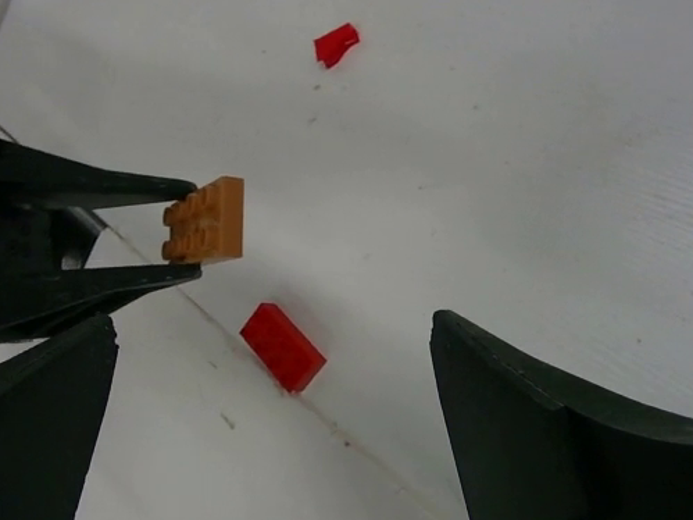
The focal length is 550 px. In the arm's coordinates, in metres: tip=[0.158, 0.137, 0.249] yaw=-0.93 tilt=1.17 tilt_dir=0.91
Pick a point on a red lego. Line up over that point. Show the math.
Red lego: pixel (278, 341)
Spot straight below the gripper: (486, 352)
Offset right in the image ≈ -0.143 m
Offset up in the image ≈ 0.013 m
Image right, in the arm's axes = (cos(yaw), sin(yaw)) = (cos(-0.93), sin(-0.93)) = (0.598, -0.802)
Image up, in the arm's axes = (-sin(yaw), cos(yaw)) = (0.802, 0.598)
Move = offset right × image right + offset up × image up = -0.143 × (0.598, -0.802) + 0.013 × (0.802, 0.598) = (-0.075, 0.122) m
New position = tip + move = (0.158, 0.137) + (-0.075, 0.122) = (0.083, 0.259) m
Distance to move = √((-0.075)² + 0.122²) = 0.143 m
Lined up before moving (within 0.02 m)? 0.143 ≥ 0.02, so no
